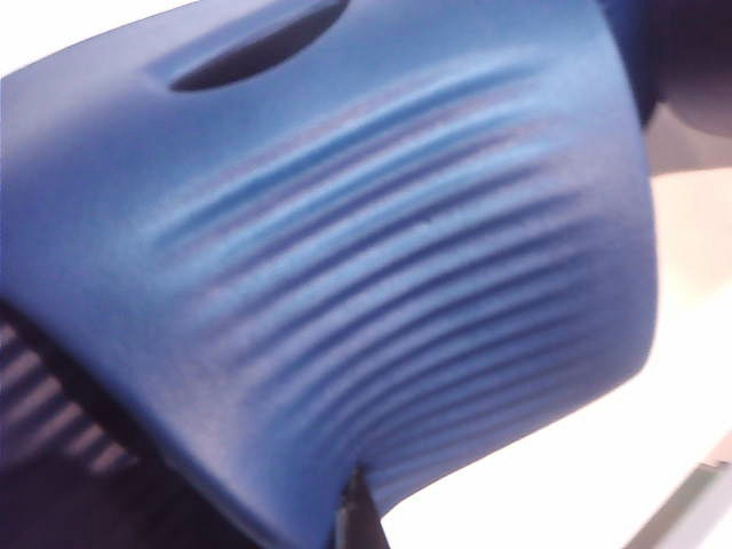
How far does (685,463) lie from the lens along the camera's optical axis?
28.1cm

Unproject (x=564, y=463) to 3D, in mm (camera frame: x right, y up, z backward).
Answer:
(84, -84, -233)

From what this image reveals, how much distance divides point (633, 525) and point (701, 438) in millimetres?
65

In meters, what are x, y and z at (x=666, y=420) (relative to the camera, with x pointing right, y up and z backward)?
(0.149, -0.074, -0.268)

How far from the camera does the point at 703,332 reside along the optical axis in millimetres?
272

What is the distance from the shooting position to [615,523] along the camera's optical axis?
0.847 ft

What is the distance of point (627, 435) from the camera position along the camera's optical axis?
0.254m

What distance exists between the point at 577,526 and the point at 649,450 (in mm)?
57

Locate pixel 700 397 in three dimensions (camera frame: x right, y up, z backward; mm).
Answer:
(174, -65, -279)

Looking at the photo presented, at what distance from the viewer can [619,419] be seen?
24.9 cm

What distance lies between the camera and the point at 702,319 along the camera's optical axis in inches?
10.62

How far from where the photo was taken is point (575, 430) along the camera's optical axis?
234mm

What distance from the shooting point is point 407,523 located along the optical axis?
19.3 cm

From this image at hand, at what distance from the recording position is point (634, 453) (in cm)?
25.8
